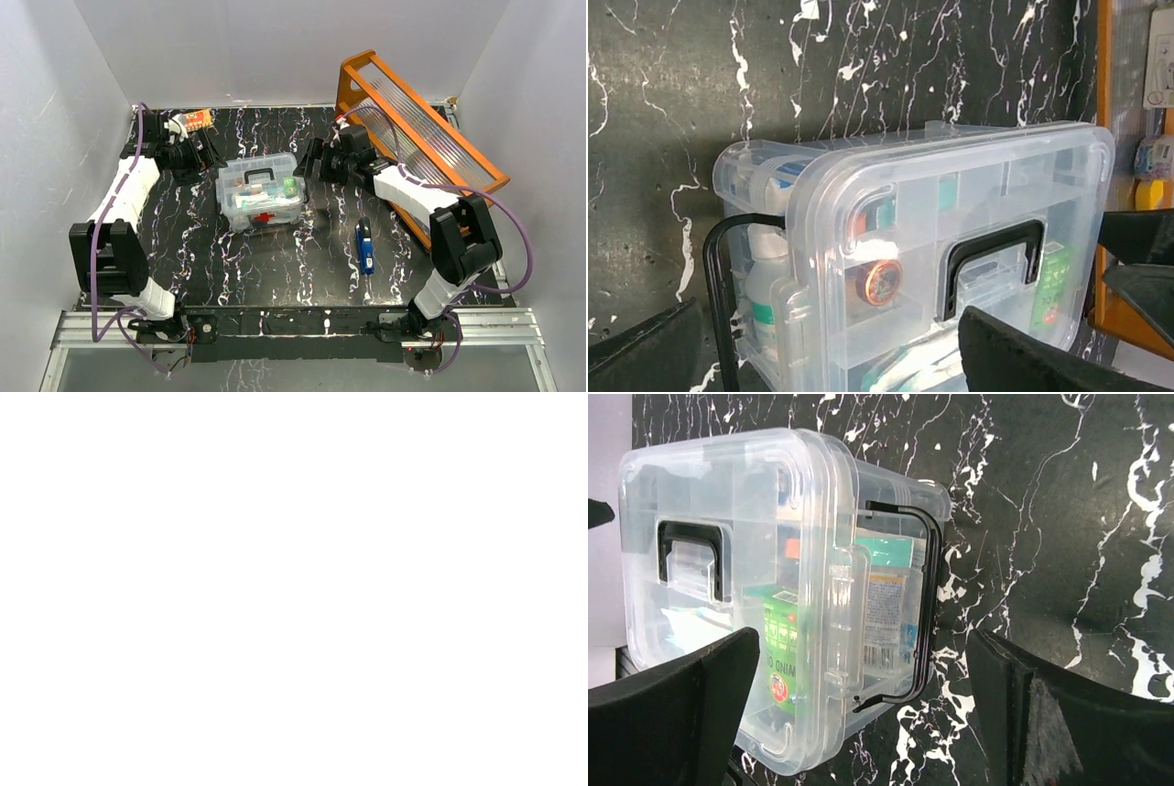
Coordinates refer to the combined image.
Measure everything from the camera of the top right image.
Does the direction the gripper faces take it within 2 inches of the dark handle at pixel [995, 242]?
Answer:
nope
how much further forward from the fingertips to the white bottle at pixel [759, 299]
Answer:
2.7 inches
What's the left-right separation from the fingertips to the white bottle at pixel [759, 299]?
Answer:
left 1.7 inches
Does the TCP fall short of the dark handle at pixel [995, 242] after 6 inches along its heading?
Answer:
nope
